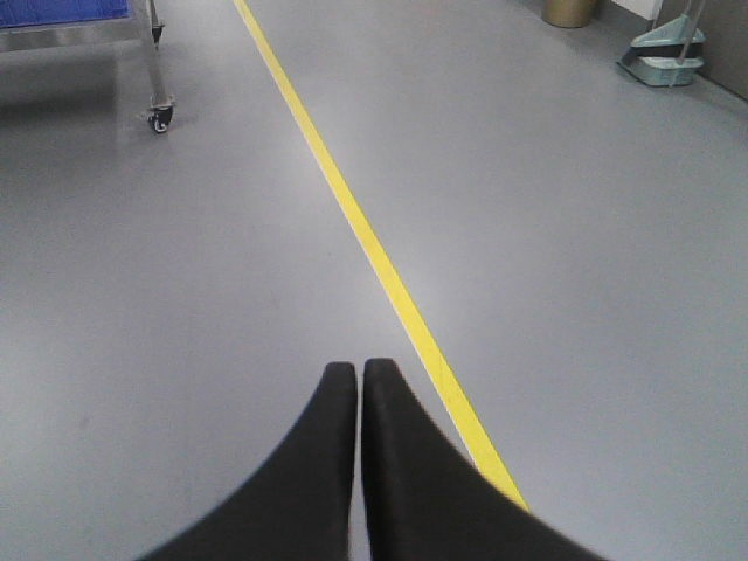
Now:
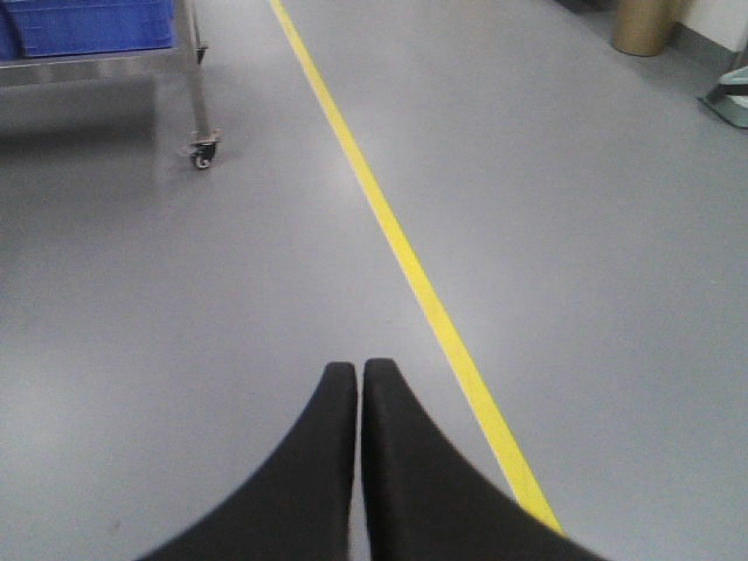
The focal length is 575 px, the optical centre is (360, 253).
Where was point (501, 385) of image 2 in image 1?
[426, 297]
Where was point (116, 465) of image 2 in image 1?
[85, 371]
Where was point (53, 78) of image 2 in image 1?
[15, 46]
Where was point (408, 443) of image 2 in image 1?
on the gripper
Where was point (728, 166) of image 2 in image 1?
[639, 119]
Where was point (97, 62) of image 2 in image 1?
[56, 31]
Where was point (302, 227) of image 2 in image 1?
[253, 178]
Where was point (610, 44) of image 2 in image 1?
[542, 18]
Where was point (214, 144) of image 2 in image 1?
[170, 108]
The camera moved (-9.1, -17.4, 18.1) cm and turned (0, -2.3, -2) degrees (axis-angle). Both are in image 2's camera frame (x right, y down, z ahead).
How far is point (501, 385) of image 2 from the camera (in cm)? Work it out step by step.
Match in image 1: (426, 297)
Lens distortion: small
Corrected for the turn = (426, 297) rotated by (0, 2.3, 2) degrees = (448, 300)
Shift in y = 300 - 385 = -85 px
Pixels from centre = 300 - 253 = 47 px
Depth = (focal length · move down - pixels from centre · move ahead) / shift = (575 · (-17.4) - 47 · 18.1) / (-85) = (-10005 - 850.7) / (-85) = -10855.7 / (-85) = 127.7 cm
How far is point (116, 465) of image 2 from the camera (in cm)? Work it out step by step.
Match in image 1: (85, 371)
Lens distortion: small
Corrected for the turn = (85, 371) rotated by (0, 2.3, 2) degrees = (109, 360)
Shift in y = 360 - 465 = -105 px
Pixels from centre = 360 - 253 = 107 px
Depth = (focal length · move down - pixels from centre · move ahead) / shift = (575 · (-17.4) - 107 · 18.1) / (-105) = (-10005 - 1936.7) / (-105) = -11941.7 / (-105) = 113.7 cm
